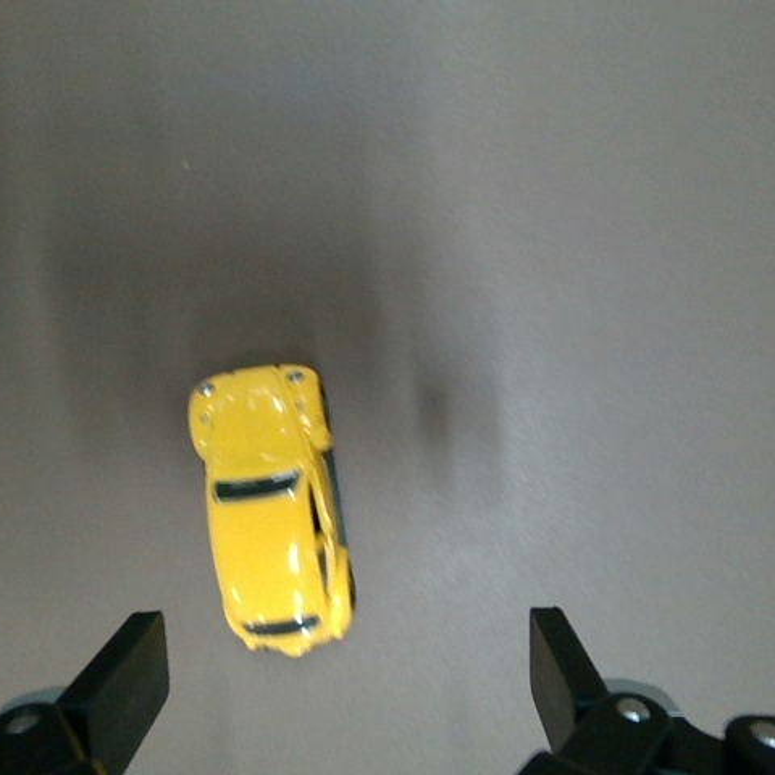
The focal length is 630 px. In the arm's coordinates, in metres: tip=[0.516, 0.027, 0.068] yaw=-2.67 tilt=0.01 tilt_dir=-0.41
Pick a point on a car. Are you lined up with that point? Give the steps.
Car: at (260, 418)
Spot straight below the gripper: (362, 529)
Error right in the picture ~ -0.030 m
Error up in the picture ~ 0.047 m
Picture right, in the arm's axes = (cos(yaw), sin(yaw)) = (cos(-2.67), sin(-2.67)) = (-0.891, -0.454)
Picture up, in the arm's axes = (-sin(yaw), cos(yaw)) = (0.454, -0.891)
Move = error right * picture right + error up * picture up = -0.030 * (-0.891, -0.454) + 0.047 * (0.454, -0.891) = (0.048, -0.028) m
Target = tip + move = (0.516, 0.027) + (0.048, -0.028) = (0.564, -0.001) m
Length of the move = sqrt(0.048**2 + (-0.028)**2) = 0.056 m
Lined up (within 0.02 m)? 0.056 >= 0.02, so no
